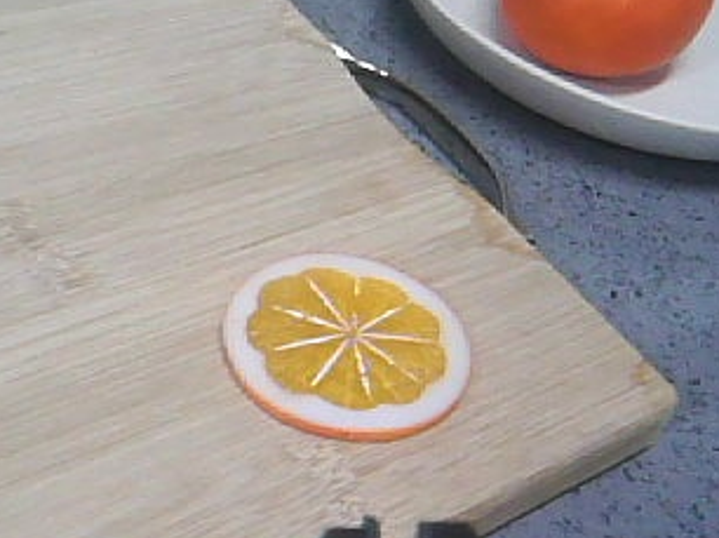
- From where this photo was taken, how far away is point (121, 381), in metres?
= 0.260
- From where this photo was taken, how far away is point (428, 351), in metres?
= 0.274
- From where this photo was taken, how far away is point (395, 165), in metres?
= 0.327
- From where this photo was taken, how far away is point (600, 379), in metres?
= 0.280
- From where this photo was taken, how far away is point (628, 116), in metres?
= 0.347
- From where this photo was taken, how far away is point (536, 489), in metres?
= 0.260
